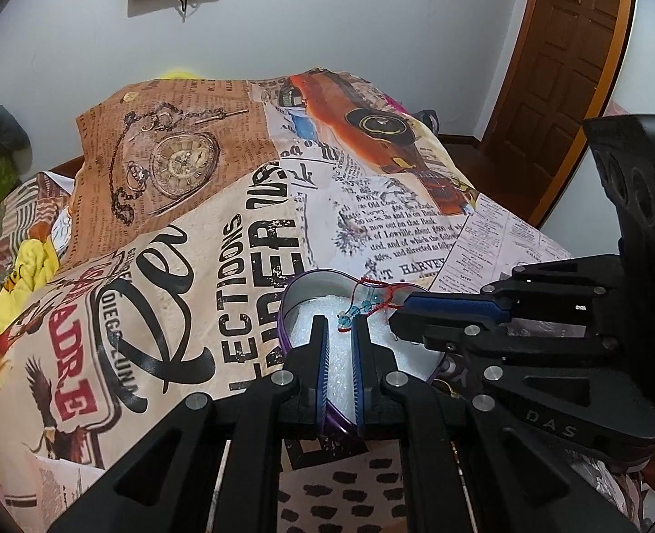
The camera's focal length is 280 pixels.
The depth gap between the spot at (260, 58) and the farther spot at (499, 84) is 42.7 centimetres.
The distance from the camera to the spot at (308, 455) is 12.1 centimetres.
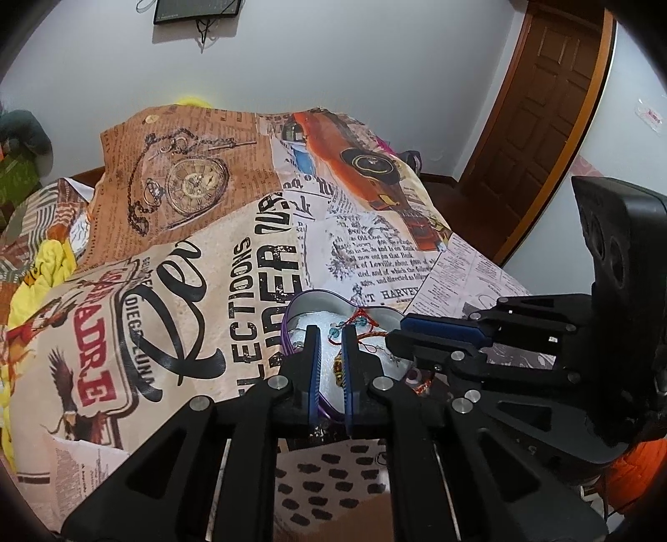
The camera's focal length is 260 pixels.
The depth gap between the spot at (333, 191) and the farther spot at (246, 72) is 51.9 centimetres.
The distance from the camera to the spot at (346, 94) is 122.0 centimetres.
